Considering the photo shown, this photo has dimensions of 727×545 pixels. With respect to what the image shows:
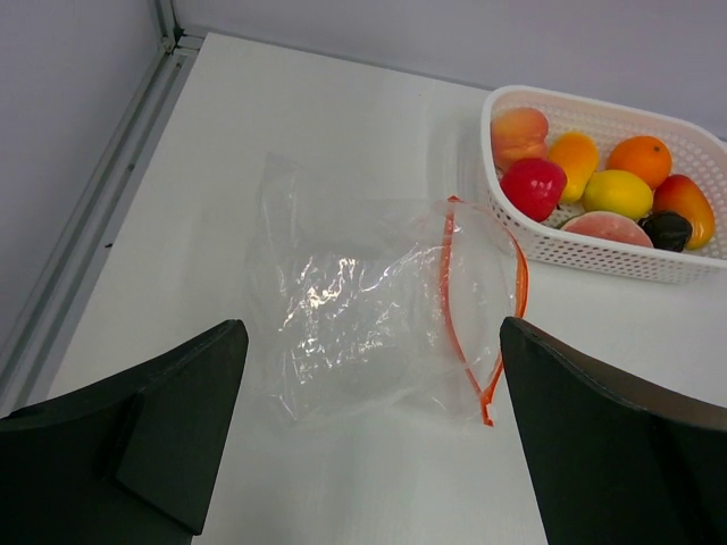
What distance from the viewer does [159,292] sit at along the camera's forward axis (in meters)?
0.446

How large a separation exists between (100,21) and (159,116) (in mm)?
116

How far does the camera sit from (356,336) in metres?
0.456

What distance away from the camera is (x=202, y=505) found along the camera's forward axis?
4.44 inches

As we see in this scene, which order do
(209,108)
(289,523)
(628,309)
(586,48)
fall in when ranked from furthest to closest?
(586,48)
(209,108)
(628,309)
(289,523)

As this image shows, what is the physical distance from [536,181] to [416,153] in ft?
0.550

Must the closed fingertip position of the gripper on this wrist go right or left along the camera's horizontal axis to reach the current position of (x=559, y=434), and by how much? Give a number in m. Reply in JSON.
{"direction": "right", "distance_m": 0.043}

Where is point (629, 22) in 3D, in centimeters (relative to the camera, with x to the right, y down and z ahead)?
(36.1, -34.8, 60.8)

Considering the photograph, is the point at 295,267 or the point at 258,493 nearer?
the point at 258,493

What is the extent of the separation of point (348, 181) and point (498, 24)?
32.5cm

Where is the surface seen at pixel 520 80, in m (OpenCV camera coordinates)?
(0.240, -0.306, 0.698)

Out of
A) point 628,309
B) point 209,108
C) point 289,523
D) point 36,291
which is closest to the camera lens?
point 289,523

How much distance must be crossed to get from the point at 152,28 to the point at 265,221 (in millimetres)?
376

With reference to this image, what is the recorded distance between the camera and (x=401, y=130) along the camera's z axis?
62.1cm

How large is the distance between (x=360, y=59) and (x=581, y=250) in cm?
44.5

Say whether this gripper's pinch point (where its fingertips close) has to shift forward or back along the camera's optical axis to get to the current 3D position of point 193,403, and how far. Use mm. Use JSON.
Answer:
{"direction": "back", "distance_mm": 42}

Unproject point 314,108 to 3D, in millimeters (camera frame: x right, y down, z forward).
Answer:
(-77, -229, 615)

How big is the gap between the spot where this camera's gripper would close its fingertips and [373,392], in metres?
0.297

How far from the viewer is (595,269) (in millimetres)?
538

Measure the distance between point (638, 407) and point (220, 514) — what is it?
37.4 centimetres

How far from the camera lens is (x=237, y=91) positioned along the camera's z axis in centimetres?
60.7

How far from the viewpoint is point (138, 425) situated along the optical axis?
83mm

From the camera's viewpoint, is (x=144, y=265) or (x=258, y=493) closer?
(x=258, y=493)

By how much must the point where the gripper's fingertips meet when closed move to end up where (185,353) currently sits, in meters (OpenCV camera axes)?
(-0.047, 0.001, -0.039)

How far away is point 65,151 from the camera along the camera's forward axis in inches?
18.98

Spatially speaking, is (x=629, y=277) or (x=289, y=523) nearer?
(x=289, y=523)

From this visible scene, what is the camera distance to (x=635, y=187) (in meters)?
0.552
